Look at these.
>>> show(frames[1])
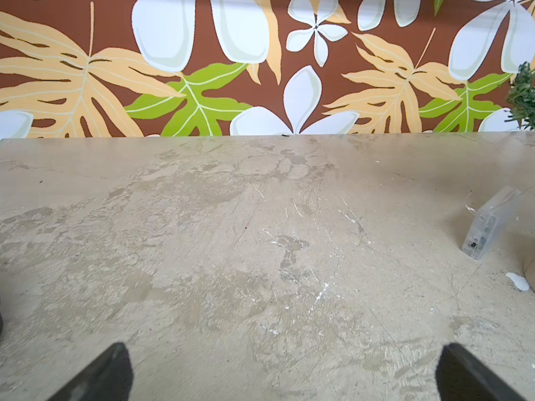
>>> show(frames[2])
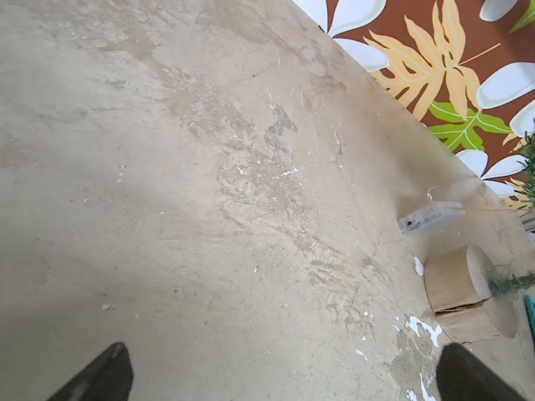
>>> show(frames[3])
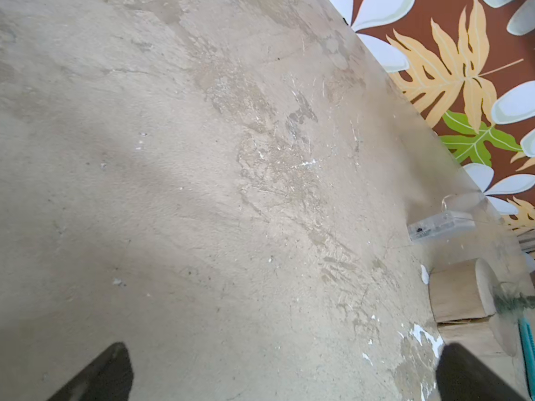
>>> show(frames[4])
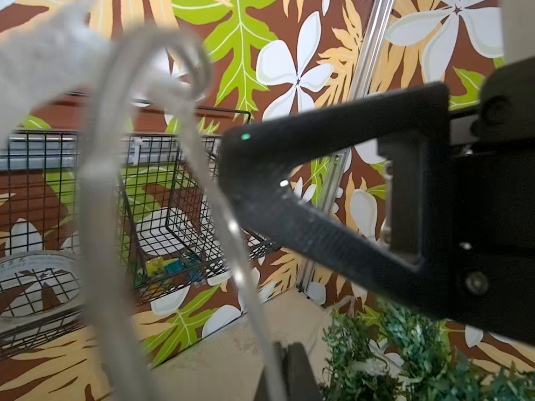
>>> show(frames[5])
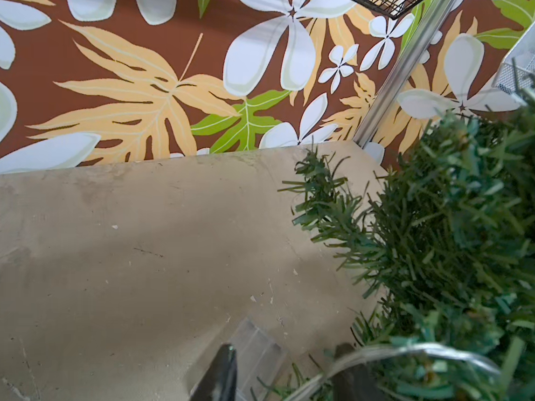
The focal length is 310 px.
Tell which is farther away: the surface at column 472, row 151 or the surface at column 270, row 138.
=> surface at column 270, row 138
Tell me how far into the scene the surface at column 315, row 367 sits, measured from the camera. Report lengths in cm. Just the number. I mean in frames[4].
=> 65.0
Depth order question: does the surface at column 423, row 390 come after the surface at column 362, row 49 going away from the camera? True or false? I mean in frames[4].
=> False
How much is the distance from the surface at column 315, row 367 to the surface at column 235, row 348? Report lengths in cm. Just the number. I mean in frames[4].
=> 16.4
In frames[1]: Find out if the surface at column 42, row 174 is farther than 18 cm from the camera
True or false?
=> True
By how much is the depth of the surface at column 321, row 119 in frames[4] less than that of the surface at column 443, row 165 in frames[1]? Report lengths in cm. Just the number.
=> 40.4
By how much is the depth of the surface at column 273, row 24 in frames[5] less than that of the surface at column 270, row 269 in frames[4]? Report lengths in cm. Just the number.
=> 34.3
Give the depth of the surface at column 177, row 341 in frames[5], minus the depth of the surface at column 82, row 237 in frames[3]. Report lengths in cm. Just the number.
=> 14.8
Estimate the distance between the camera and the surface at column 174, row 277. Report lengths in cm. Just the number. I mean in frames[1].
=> 27.8
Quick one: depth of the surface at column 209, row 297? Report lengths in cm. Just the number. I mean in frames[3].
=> 17.1
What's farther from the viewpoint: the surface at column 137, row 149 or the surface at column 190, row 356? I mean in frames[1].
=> surface at column 137, row 149
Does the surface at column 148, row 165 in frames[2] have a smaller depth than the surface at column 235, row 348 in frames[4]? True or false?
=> True
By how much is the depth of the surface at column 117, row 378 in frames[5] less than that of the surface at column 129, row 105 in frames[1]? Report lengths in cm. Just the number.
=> 21.7
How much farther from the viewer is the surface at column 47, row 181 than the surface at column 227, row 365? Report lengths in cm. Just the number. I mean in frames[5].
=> 27.3
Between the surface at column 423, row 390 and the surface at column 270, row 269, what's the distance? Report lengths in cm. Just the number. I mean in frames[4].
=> 62.8
